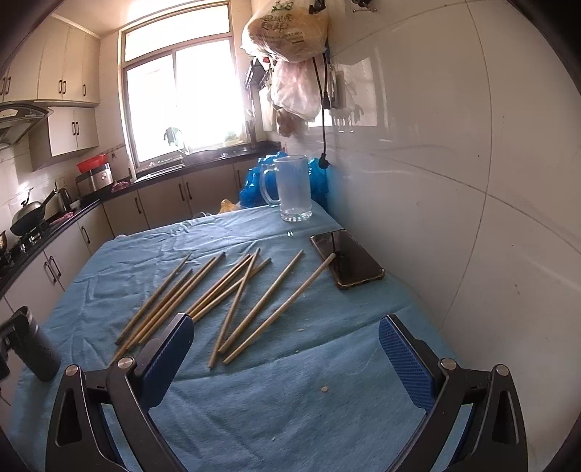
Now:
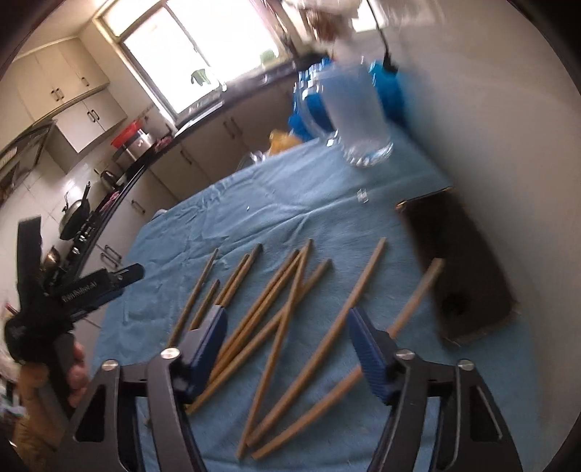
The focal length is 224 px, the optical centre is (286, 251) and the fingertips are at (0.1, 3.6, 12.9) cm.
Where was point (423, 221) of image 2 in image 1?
[325, 242]
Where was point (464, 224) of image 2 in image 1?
[350, 242]
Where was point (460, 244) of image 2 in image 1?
[346, 249]
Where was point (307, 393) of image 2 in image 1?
[260, 316]
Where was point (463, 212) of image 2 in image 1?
[349, 238]
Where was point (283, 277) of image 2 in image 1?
[240, 266]
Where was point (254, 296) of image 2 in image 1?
[219, 276]
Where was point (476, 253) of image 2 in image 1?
[356, 252]
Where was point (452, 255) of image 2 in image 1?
[341, 254]
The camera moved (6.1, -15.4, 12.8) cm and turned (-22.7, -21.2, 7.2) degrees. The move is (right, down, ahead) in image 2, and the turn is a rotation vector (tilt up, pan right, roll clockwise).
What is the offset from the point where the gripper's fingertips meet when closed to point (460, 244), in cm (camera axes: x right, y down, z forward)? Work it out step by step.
In image 1: (346, 249)
Lens distortion: significant, but it mostly cancels in the depth
Without the rotation = (346, 249) rotated by (22.7, 21.2, -7.2) degrees = (456, 126)
Disparity in y = 126 - 244 = -118 px
Pixels from centre = 126 - 251 = -125 px
Depth = (focal length · move down - pixels from centre · move ahead) / disparity = (224 · (-15.4) - (-125) · 12.8) / (-118) = (-3449.6 - (-1600)) / (-118) = -1849.6 / (-118) = 15.7 cm
Right of the camera ≈ 15.9 cm
Down from the camera ≈ -0.6 cm
Offset = (right, down, depth) - fingertips = (15.9, -0.6, 15.7) - (0.1, 3.6, 12.9) = (15.8, -4.2, 2.8) cm
Is that point where the fingertips would close? no
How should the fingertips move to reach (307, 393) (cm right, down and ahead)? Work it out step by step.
In image 1: (260, 316)
Lens distortion: too large to triangulate
Estimated depth ≈ 16.1 cm
Right of the camera ≈ 1.8 cm
Down from the camera ≈ 12.1 cm
Offset = (right, down, depth) - fingertips = (1.8, 12.1, 16.1) - (0.1, 3.6, 12.9) = (1.7, 8.5, 3.2) cm
Is that point where the fingertips would close? no
